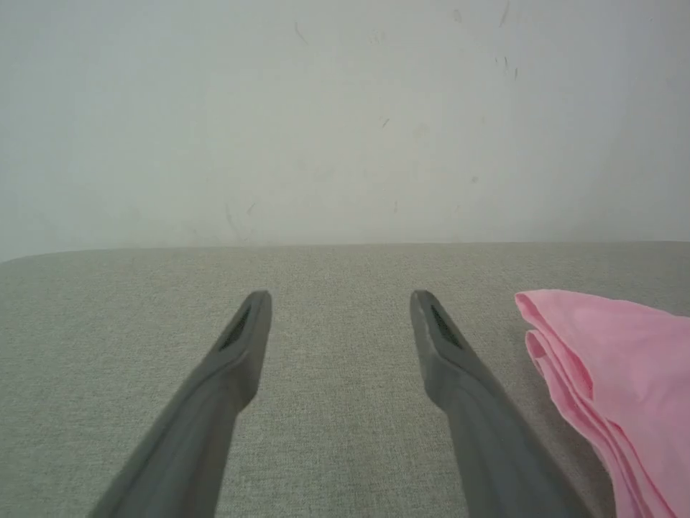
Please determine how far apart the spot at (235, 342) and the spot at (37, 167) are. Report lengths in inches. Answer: It's about 24.3 inches.
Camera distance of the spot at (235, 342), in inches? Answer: About 3.3 inches from the camera.
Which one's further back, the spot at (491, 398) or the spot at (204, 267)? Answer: The more distant is the spot at (204, 267).
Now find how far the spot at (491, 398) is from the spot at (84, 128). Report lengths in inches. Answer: Roughly 24.1 inches in a straight line.
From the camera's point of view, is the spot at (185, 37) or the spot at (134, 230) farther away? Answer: Looks like the spot at (134, 230).
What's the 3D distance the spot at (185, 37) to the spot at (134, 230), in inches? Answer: I get 11.7 inches.
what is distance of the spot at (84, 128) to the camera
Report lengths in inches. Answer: About 19.3 inches from the camera.
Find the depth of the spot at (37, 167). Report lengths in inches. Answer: The camera is 20.1 inches from the spot at (37, 167).
